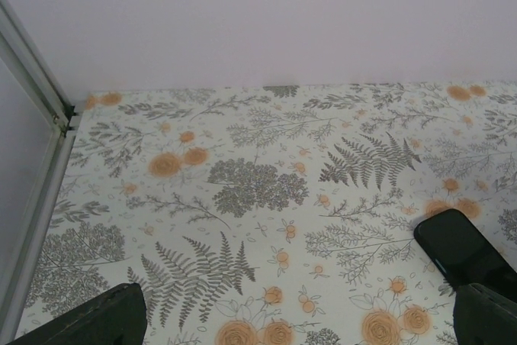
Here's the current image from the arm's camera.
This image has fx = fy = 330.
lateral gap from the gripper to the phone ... 19.5 cm to the right
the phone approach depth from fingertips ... 23.8 cm
